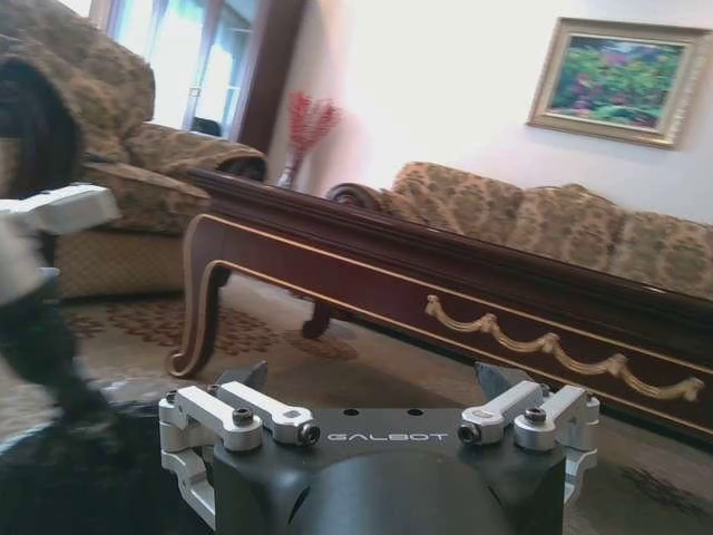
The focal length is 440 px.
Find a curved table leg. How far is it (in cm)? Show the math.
Pixel: (206, 273)
Edges: (189, 376), (212, 220)
Apparent size = √((212 - 189)² + (376 - 220)²) = 158 px
Real size ≈ 38.6 cm
Distance = focal length · real size / apparent size = 440 · 38.6 / 158 = 107.5 cm
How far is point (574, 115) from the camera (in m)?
2.607
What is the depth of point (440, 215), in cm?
214.5
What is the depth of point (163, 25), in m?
3.254
